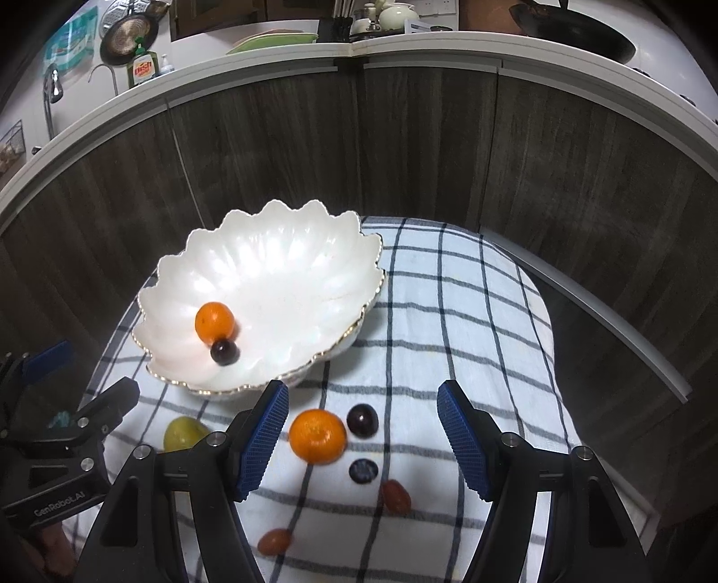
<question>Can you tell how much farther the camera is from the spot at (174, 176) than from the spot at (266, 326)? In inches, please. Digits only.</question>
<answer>4.9</answer>
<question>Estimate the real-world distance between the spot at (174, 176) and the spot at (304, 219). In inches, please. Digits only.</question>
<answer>13.3</answer>
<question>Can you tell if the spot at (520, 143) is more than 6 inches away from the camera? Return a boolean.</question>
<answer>True</answer>
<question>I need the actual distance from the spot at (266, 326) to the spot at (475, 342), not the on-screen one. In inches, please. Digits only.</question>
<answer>8.7</answer>
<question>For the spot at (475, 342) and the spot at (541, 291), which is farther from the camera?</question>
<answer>spot at (541, 291)</answer>
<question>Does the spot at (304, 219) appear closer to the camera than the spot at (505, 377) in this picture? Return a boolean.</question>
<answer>False</answer>
